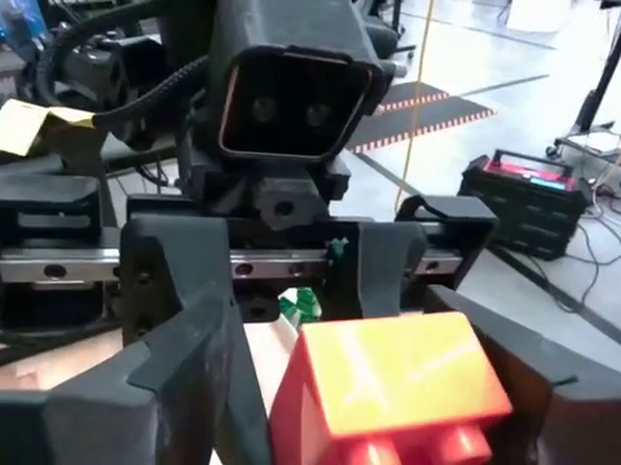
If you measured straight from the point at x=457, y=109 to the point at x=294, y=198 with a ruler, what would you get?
I'd say 4.1 metres.
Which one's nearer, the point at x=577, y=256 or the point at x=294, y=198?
The point at x=294, y=198 is closer.
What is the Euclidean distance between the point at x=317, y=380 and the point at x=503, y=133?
Somewhere around 3.8 metres.
